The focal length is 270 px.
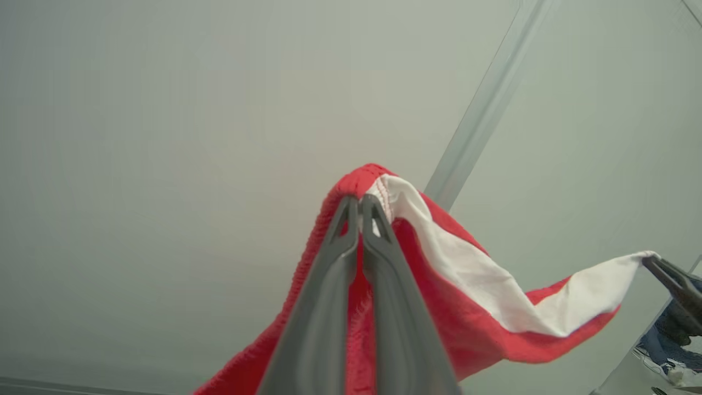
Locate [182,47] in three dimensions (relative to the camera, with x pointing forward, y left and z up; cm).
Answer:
(35.2, 22.5, 19.0)

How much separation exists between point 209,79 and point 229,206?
0.634 feet

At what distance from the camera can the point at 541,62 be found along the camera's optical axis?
0.493 metres

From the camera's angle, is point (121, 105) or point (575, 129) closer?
point (121, 105)

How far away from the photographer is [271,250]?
483 millimetres

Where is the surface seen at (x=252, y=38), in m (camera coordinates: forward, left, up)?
(0.368, 0.137, 0.210)

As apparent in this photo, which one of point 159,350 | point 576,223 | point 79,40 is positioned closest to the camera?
point 79,40

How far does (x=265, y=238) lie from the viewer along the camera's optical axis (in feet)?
1.549

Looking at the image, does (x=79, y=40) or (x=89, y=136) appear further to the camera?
(x=89, y=136)

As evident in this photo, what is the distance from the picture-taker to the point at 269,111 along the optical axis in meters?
0.407

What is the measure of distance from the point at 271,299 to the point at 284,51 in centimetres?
43.6

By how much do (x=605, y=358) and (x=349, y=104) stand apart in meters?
1.242

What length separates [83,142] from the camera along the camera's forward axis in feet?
1.170

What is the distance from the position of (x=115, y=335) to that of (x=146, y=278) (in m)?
0.138

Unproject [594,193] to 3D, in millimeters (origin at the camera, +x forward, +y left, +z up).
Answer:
(644, -602, -10)

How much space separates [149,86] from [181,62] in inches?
2.16

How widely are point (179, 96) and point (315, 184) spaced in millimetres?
236

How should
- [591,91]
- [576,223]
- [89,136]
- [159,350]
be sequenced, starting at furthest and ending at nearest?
[576,223] > [591,91] > [159,350] > [89,136]

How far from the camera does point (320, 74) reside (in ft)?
1.338

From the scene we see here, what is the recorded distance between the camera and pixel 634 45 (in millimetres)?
528

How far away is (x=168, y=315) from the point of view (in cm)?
47.3

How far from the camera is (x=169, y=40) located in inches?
13.58

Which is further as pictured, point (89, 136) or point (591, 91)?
point (591, 91)
